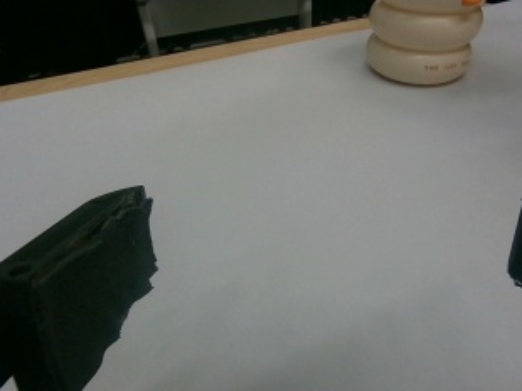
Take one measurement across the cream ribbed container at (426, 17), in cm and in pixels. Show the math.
Physical span ~ 9.1 cm
Edge pixels: (372, 35), (475, 35)
Apparent span = 475 - 372 = 103 px
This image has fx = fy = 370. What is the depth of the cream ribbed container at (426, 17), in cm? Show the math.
Depth = focal length * physical span / apparent span = 370 * 9.1 / 103 = 32.7 cm
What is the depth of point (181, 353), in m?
0.16
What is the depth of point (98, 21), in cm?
145.8
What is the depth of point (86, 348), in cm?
6.4
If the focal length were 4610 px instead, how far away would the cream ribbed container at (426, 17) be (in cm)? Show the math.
Depth = focal length * physical span / apparent span = 4610 * 9.1 / 103 = 407.3 cm
